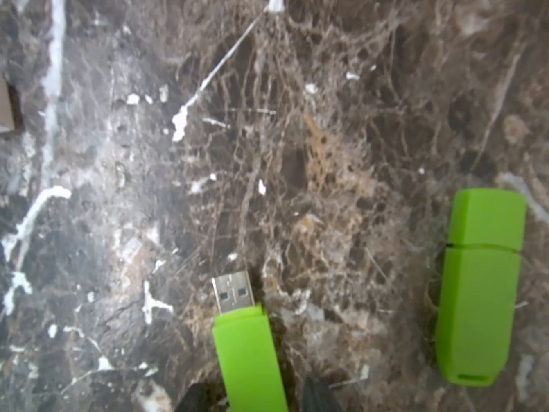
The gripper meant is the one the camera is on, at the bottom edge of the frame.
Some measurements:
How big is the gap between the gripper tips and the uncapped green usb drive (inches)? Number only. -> 0.6
